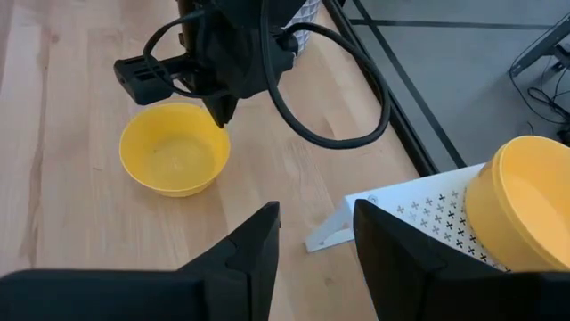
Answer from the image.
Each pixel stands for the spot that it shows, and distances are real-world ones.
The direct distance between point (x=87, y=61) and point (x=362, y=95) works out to 16.9 inches.
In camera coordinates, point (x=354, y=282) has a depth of 13.4 inches.
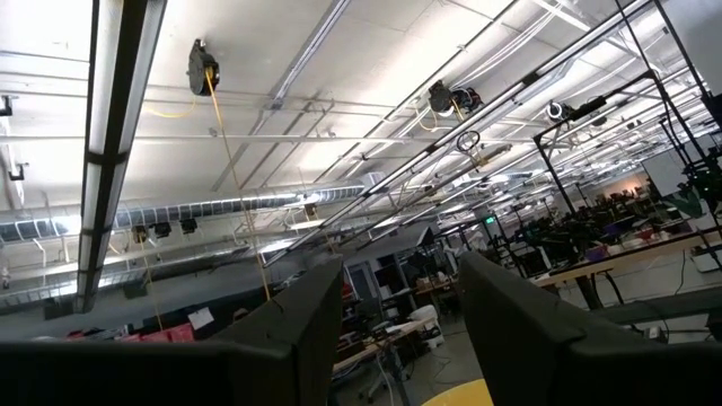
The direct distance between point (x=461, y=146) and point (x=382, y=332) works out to 100.2 inches.
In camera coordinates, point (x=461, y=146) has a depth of 175.9 inches.
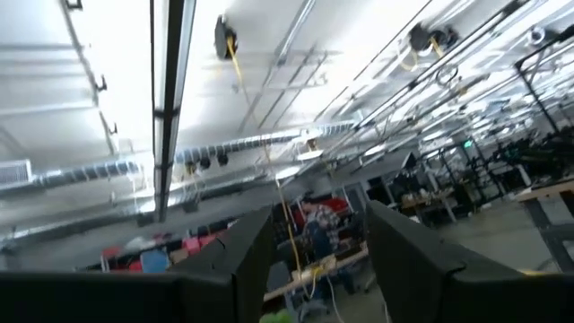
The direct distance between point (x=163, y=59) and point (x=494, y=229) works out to 188.7 inches.
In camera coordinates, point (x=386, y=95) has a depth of 181.9 inches.
